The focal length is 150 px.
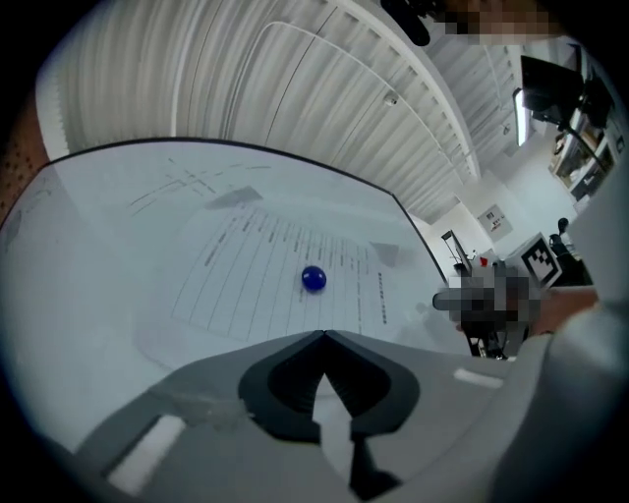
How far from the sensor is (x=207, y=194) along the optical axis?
0.541 feet

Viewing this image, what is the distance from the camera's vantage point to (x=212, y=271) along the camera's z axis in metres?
0.12

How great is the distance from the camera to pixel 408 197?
89.40 inches

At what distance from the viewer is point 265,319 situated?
4.85 inches

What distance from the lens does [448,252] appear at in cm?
243.7

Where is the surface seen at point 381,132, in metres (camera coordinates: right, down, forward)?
(0.713, -1.349, 1.287)

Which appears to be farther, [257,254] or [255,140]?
[255,140]

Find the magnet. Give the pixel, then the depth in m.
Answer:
(313, 280), 0.160 m

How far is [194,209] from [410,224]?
0.52 meters

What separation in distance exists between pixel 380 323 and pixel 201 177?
0.33m

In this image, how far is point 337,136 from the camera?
1.27 metres

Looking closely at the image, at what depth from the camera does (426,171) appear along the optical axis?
181.4 cm

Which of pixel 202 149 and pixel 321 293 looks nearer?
pixel 321 293

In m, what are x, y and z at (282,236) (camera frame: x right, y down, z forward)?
(-0.043, -0.022, 0.182)

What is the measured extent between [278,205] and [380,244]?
7.76 inches

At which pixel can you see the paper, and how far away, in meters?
(264, 286), 0.139 meters

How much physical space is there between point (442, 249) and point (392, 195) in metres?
3.12

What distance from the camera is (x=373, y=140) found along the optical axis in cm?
137.4

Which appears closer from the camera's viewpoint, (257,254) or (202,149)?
(257,254)
